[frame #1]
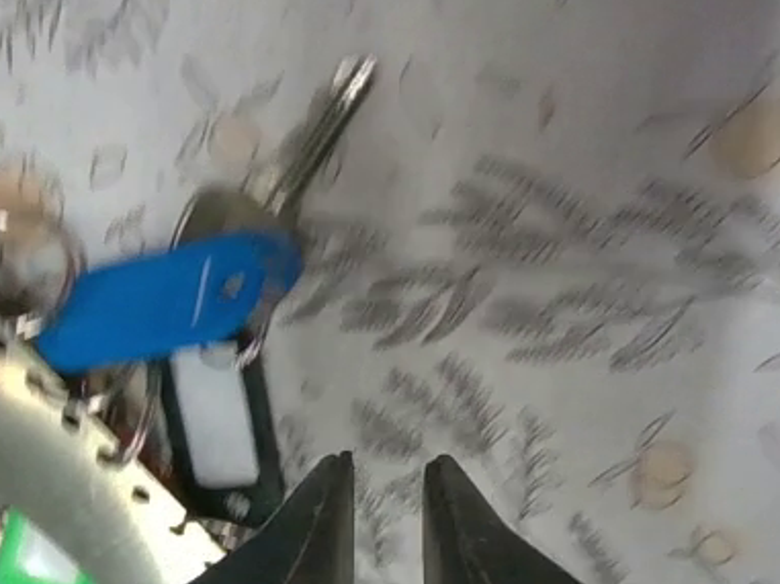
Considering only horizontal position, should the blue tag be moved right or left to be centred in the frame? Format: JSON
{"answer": "right"}
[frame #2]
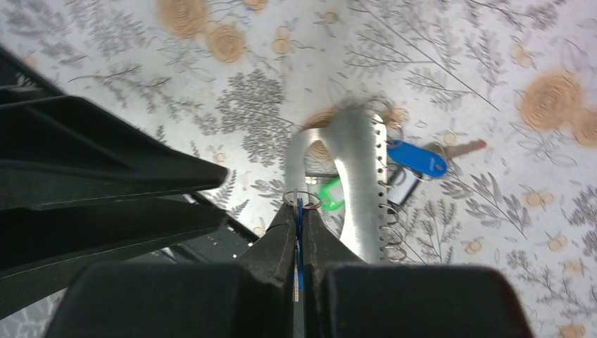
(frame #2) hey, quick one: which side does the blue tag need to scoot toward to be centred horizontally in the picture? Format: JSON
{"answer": "left"}
